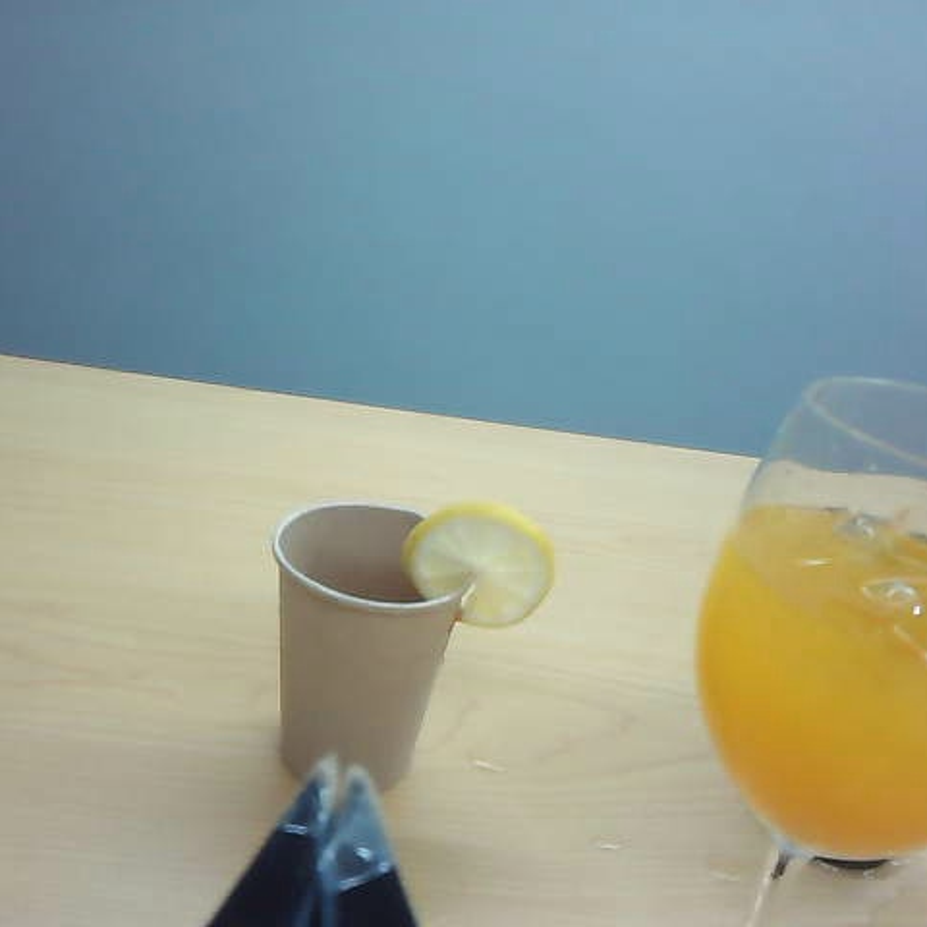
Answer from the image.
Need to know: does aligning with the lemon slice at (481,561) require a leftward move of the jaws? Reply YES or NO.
NO.

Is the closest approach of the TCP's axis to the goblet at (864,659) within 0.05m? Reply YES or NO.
NO.

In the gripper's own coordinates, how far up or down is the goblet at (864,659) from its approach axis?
3.3cm down.

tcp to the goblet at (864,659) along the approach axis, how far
Around 6.4cm.

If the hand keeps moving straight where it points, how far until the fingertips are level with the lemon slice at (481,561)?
Around 18.8cm.

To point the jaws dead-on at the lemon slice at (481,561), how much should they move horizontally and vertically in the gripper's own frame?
3.0cm right / 9.9cm down.

